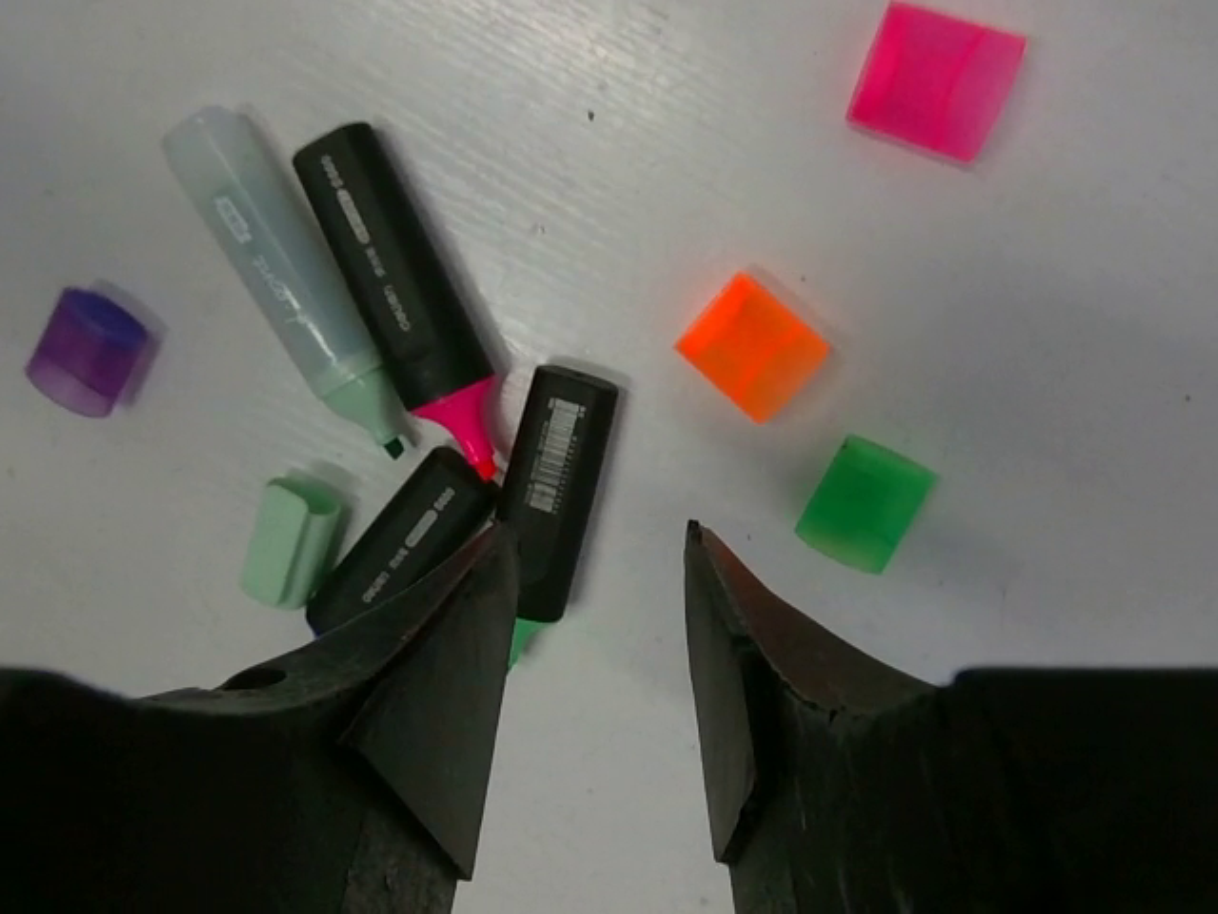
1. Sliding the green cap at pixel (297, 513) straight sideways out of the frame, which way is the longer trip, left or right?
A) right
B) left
A
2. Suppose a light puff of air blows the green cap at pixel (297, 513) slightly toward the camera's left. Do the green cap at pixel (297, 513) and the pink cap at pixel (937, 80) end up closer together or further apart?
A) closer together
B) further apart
B
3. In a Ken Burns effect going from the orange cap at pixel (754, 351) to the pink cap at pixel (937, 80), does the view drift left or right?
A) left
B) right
B
